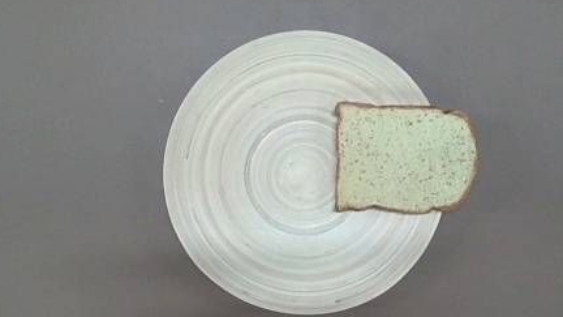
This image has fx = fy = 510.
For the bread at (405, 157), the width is 14 cm.
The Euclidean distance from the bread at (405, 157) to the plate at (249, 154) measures 17 cm.
